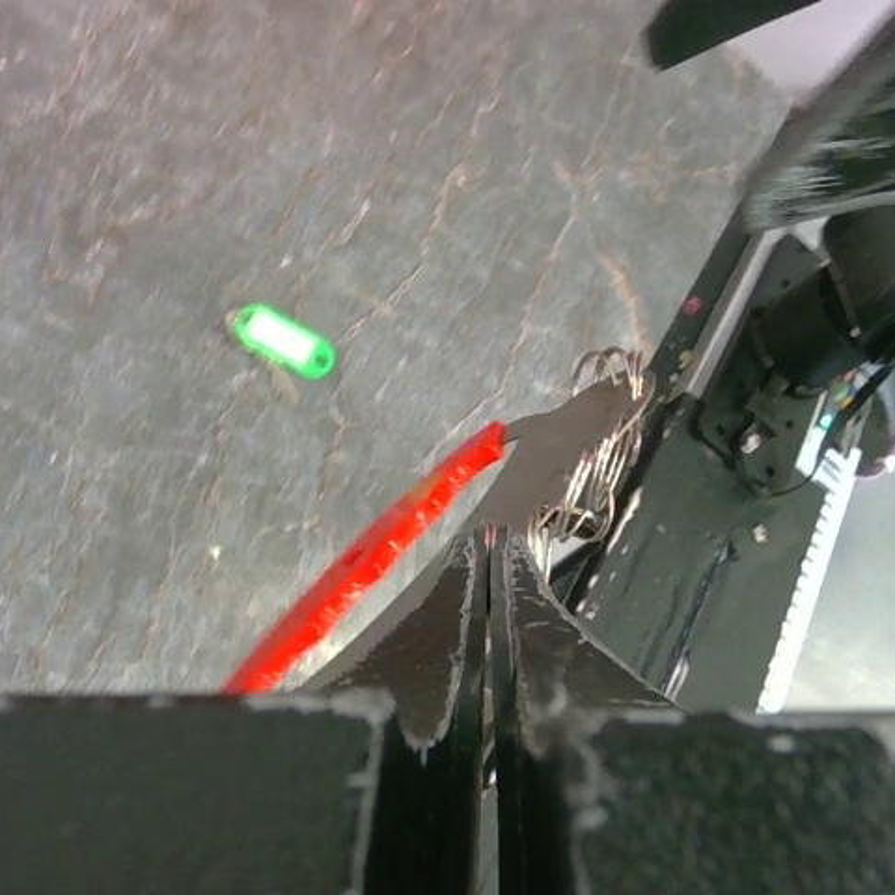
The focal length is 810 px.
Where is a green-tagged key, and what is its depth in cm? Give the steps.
Location: (271, 334)
Edge pixels: (236, 315), (332, 365)
Apparent size = √((332 - 236)² + (365 - 315)²) = 108 px
Actual size ≈ 4.9 cm
Distance from the camera = focal length · actual size / apparent size = 810 · 4.9 / 108 = 36.8 cm
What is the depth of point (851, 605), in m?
0.476
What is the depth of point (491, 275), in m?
0.450
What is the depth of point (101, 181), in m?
0.370
